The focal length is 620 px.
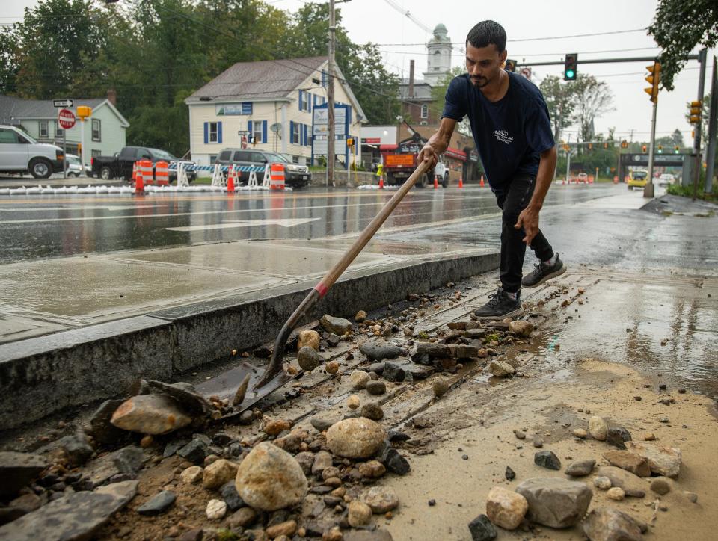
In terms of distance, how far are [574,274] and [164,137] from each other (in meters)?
55.9

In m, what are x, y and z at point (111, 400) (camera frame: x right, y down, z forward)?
(-0.88, 0.46, 2.21)

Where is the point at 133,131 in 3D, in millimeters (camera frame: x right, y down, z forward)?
(-21017, -12931, 58062)

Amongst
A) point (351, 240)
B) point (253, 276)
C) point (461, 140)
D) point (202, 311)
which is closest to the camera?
point (202, 311)

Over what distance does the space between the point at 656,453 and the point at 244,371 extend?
66.0 inches

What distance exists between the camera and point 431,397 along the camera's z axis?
263cm

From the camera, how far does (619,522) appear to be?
161 centimetres

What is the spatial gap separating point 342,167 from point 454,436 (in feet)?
157

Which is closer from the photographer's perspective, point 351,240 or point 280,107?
point 351,240

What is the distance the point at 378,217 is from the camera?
10.6 ft

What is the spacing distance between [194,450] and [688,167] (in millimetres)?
39150

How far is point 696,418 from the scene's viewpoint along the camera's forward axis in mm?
2385

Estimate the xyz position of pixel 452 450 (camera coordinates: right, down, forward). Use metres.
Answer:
(0.32, 0.61, 2.11)

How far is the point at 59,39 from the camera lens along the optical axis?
6081 centimetres

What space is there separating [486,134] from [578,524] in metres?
2.74

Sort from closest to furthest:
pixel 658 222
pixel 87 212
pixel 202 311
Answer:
pixel 202 311, pixel 87 212, pixel 658 222

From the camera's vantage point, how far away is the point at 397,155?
3969 cm

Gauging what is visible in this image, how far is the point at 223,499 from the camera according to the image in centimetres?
182

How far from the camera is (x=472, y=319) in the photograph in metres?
3.92

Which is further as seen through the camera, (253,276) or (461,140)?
(461,140)

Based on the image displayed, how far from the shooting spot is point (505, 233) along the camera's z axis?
4113 mm

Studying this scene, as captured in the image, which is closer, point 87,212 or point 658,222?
point 87,212

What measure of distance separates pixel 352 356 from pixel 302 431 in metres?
0.99
